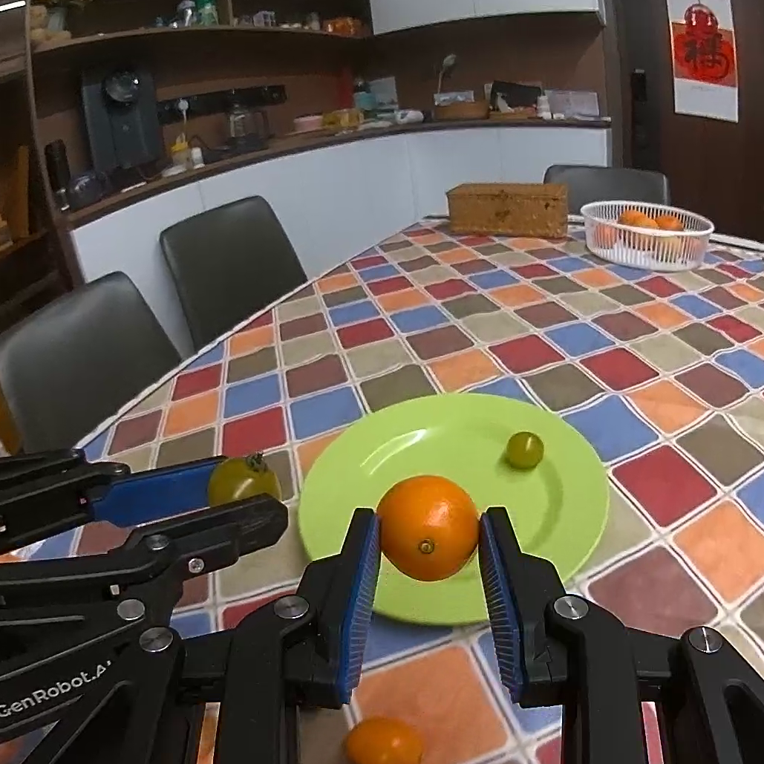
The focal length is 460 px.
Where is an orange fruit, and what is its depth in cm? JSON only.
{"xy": [428, 517], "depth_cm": 11.7}
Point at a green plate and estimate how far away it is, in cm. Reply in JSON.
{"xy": [453, 436], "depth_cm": 38.4}
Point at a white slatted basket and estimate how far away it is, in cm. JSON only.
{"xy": [655, 249], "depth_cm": 71.2}
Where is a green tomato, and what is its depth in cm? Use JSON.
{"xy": [234, 480], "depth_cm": 14.7}
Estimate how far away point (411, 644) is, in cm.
23.9
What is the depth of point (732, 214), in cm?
181.3
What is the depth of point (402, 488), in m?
0.12
